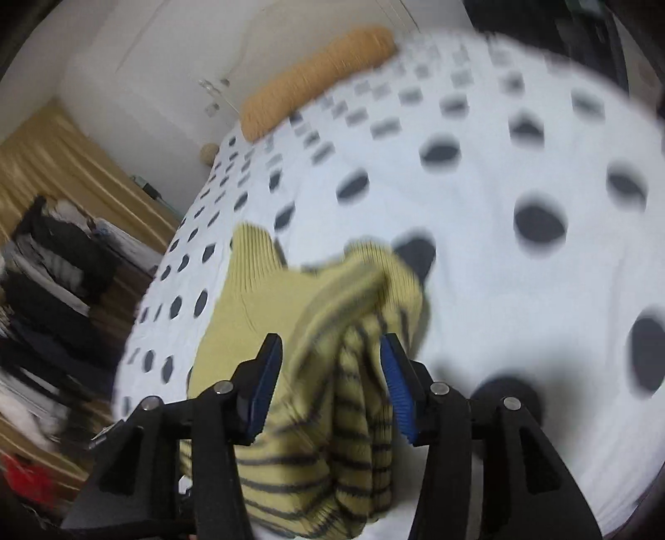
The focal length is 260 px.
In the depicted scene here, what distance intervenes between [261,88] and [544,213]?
53.96 inches

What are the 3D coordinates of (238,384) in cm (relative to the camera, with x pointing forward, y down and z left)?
(8.0, 3.9, 3.3)

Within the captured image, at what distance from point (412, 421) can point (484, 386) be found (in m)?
0.114

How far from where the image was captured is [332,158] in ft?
1.493

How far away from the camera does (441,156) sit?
0.286 m

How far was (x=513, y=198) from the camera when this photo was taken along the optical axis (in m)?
0.199

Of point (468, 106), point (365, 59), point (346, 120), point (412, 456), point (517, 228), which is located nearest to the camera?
point (412, 456)

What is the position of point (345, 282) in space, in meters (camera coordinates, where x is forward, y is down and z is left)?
(0.202, 0.007, -0.011)

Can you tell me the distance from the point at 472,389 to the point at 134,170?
2.578m

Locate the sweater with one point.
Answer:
(353,332)

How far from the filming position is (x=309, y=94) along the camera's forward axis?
91.4 centimetres

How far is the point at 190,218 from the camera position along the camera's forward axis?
3.148 ft

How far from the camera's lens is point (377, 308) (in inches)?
7.54

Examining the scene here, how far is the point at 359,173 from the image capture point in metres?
0.373

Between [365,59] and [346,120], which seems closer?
[346,120]

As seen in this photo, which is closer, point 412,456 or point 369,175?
point 412,456

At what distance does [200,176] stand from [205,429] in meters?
2.408

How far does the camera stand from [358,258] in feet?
0.721
